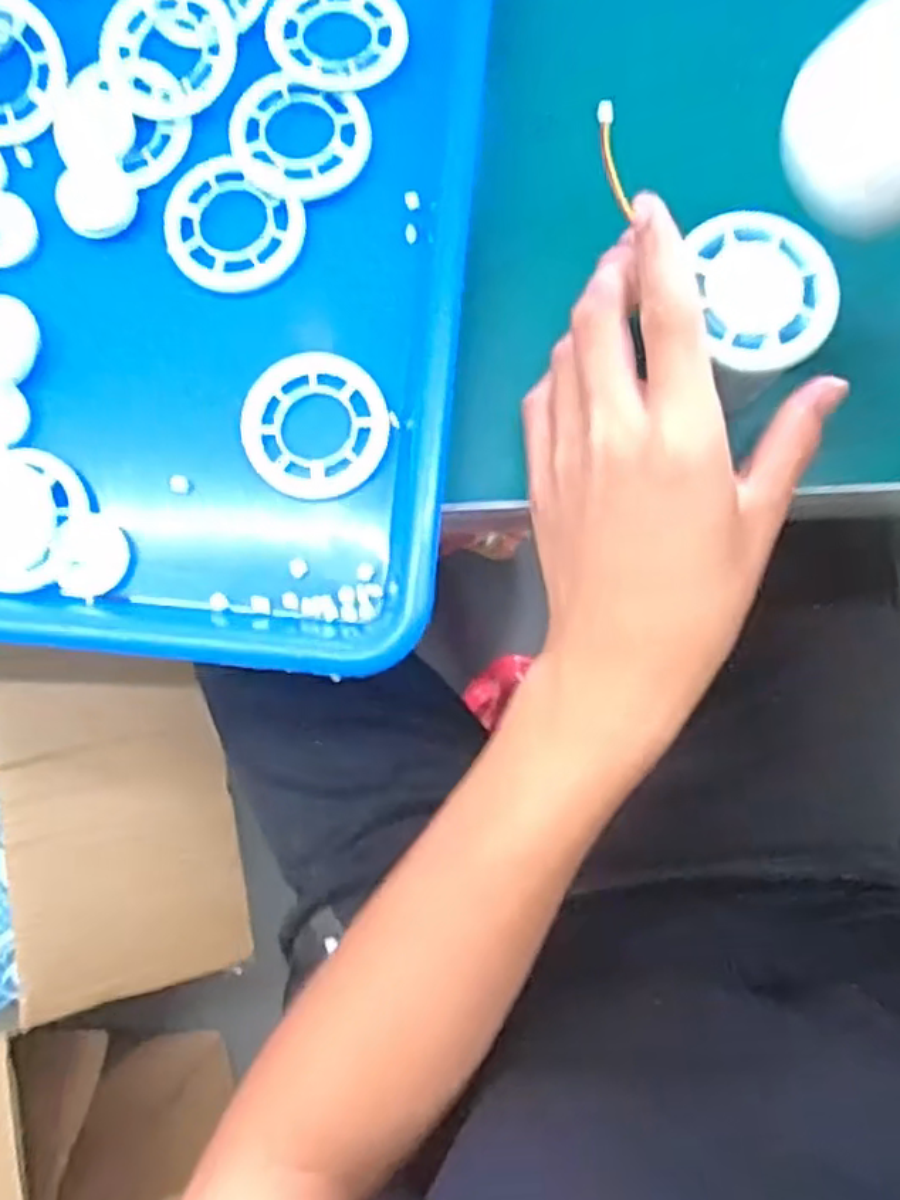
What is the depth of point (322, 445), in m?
0.345
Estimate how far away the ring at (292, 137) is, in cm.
35.8
